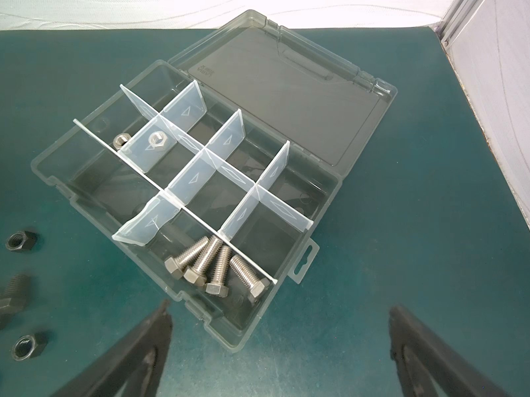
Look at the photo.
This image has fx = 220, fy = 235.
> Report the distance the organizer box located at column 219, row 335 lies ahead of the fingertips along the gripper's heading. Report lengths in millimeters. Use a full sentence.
Moving straight along its axis, the tool tip reaches the level of the organizer box after 62 mm.
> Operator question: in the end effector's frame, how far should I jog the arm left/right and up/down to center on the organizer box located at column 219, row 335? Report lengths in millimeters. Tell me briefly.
Go 51 mm to the left and 109 mm down.
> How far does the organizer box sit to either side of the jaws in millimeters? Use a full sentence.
The TCP must translate sideways to align with the organizer box, by 51 mm to the left.
